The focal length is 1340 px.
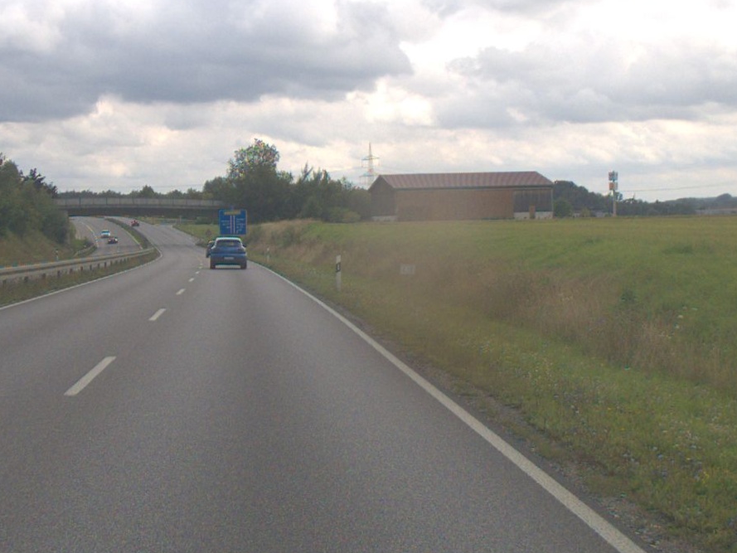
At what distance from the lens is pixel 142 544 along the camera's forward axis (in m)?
6.63

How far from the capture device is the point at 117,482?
8273 millimetres

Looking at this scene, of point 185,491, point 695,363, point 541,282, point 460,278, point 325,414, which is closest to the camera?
point 185,491

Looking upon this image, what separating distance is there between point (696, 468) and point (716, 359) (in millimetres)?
8466

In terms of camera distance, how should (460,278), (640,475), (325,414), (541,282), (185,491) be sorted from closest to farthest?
(185,491) < (640,475) < (325,414) < (541,282) < (460,278)

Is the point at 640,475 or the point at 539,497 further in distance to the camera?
the point at 640,475

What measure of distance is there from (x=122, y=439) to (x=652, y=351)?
35.3 ft

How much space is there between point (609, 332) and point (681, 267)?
4.64 metres

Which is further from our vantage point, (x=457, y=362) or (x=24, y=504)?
(x=457, y=362)

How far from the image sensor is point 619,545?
22.6 ft

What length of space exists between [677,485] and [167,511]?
3182 mm

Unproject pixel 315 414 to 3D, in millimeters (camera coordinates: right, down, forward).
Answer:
(-466, 1144, 11688)

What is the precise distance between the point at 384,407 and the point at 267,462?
10.4ft

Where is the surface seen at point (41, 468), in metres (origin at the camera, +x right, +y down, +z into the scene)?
(-2.15, 1.20, 8.73)

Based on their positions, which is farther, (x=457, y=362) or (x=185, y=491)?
(x=457, y=362)

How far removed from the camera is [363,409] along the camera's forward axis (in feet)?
39.0

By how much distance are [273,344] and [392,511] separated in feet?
38.5

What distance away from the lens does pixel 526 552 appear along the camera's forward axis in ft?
21.8

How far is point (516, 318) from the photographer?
2785 cm

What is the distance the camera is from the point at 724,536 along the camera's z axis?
6955 millimetres

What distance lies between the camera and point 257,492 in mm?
8038

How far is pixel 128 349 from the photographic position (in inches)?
710

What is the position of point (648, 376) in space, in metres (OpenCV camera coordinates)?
(3.37, 1.15, 16.49)
